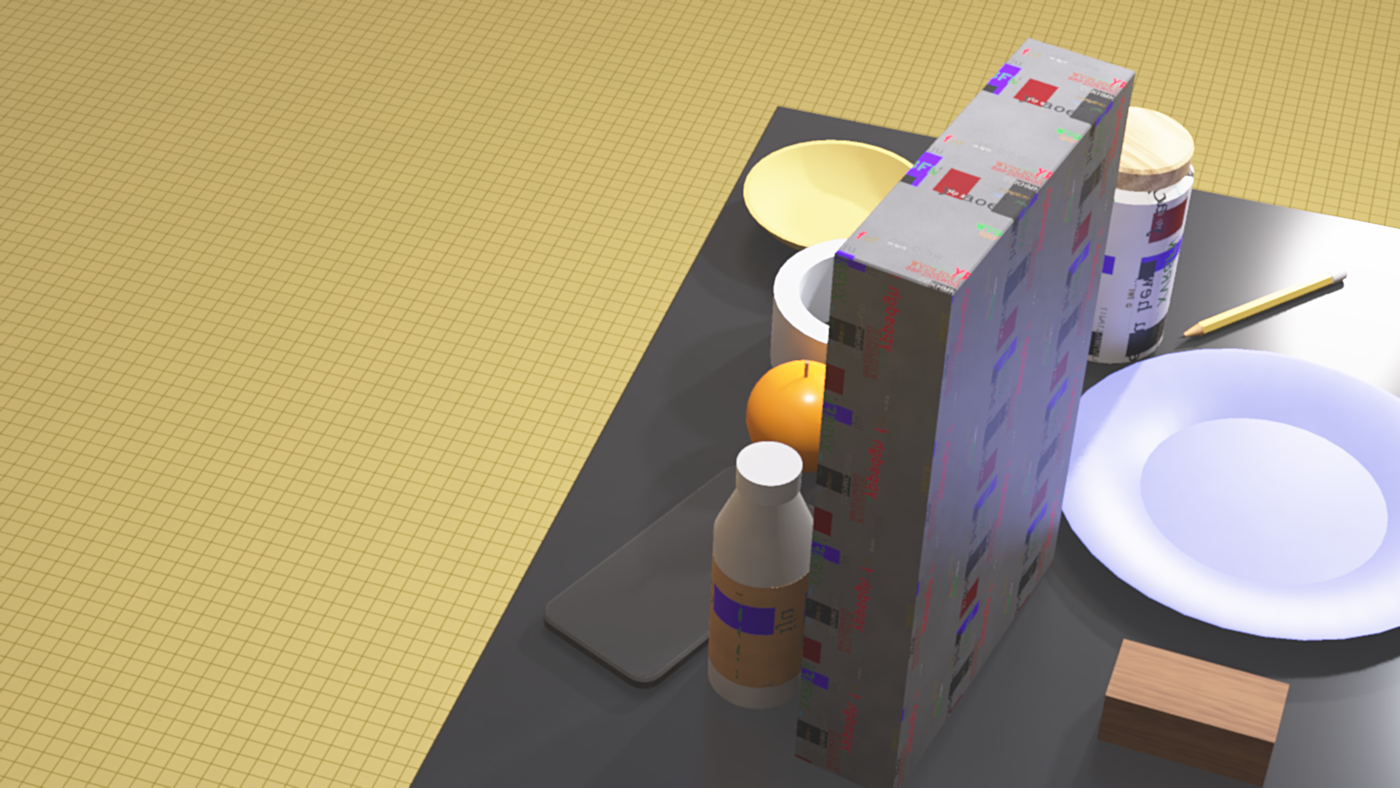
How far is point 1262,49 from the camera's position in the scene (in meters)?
3.117

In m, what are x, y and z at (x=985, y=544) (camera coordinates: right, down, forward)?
(0.133, 0.070, 1.129)

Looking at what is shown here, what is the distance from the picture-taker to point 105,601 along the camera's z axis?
2305mm

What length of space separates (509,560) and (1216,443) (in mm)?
1137

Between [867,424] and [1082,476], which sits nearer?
[867,424]

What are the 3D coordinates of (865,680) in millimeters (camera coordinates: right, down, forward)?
(75, 131, 1102)

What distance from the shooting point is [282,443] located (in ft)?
8.151

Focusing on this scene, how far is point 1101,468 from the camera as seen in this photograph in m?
1.309

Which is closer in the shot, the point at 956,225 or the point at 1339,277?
the point at 956,225

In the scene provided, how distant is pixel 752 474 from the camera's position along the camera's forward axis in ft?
3.627

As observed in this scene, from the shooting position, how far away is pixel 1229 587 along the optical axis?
1.244 m

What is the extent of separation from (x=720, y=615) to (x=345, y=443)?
4.541 ft

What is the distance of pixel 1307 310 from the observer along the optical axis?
4.718 ft

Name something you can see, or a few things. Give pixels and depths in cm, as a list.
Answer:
- block [1192, 712]: 114.7 cm
- bowl [820, 189]: 151.1 cm

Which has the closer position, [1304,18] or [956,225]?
[956,225]

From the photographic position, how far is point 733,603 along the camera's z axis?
1143 mm

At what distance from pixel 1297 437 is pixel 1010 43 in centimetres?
183.2

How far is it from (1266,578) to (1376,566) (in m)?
0.059
